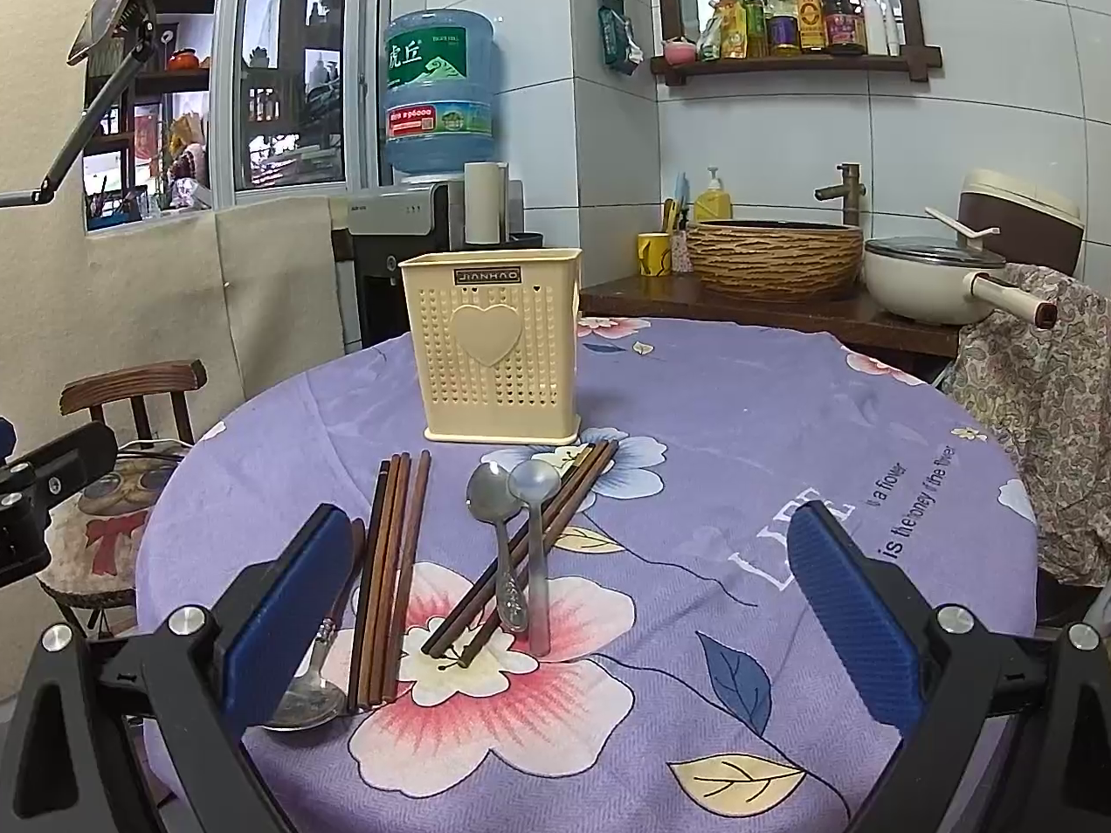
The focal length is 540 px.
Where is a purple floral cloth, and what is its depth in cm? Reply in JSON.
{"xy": [743, 485], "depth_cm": 35.7}
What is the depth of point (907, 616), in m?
0.07
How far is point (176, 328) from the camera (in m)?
0.90
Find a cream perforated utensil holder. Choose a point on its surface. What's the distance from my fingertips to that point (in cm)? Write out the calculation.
Where the fingertips would meet: at (572, 497), depth ≈ 12.9 cm
Cream perforated utensil holder: at (495, 349), depth ≈ 42.4 cm
Ahead = object depth - fingertip depth = 42.4 - 12.9 = 29.5 cm
Right of the fingertips ≈ -5.8 cm
Down from the fingertips ≈ -3.6 cm
Total distance = √(ahead² + right² + down²) = √(29.5² + (-5.8)² + (-3.6)²) = 30.3 cm
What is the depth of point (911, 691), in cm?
5.4
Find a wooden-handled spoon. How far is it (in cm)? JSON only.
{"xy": [310, 685], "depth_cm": 17.9}
